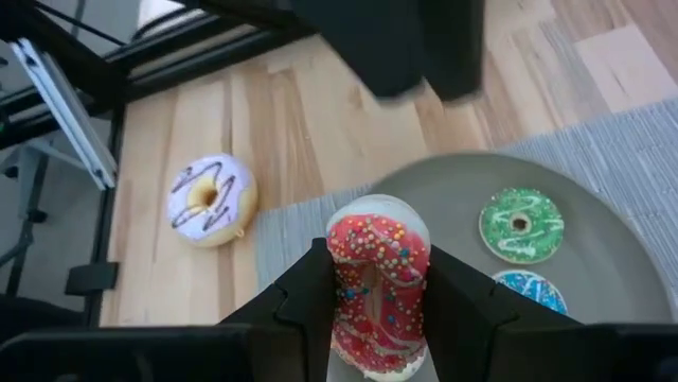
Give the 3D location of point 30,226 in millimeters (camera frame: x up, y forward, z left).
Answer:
(-162, 1656, 1514)

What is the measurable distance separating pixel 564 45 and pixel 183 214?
13.48 inches

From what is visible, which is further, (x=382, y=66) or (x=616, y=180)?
(x=616, y=180)

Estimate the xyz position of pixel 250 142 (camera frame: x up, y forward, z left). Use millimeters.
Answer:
(49, 333, 87)

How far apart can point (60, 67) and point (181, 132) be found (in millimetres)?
131

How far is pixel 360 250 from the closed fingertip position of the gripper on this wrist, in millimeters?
24

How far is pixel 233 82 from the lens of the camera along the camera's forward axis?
1.213 feet

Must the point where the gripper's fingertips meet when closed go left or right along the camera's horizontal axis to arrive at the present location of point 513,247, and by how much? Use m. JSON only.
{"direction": "right", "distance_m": 0.098}

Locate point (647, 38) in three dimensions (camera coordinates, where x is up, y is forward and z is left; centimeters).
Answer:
(11.6, 25.6, -23.2)

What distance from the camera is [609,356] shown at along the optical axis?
0.036m

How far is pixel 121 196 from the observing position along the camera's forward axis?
0.358 meters

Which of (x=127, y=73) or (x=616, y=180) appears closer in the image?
(x=616, y=180)

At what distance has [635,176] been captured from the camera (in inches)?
8.92

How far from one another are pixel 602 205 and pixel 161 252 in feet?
1.144

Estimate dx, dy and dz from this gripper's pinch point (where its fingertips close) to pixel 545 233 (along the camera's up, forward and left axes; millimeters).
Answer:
(-7, 101, -116)

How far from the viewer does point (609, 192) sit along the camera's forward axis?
8.97 inches

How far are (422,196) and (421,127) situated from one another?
66 mm

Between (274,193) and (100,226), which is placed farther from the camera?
(100,226)

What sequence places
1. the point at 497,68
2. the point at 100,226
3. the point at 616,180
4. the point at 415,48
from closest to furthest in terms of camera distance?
1. the point at 415,48
2. the point at 616,180
3. the point at 497,68
4. the point at 100,226

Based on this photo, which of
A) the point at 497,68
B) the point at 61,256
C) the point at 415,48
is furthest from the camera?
the point at 61,256

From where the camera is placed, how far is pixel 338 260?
0.294 ft

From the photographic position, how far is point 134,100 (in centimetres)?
40.6

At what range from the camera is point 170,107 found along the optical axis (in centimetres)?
38.5

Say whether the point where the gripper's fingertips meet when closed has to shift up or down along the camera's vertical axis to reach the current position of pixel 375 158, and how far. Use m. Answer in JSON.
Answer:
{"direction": "up", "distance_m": 0.048}

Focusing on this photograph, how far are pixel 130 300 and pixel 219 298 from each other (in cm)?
9.4

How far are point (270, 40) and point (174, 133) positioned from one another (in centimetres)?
14.3

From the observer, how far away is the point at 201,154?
0.345 m
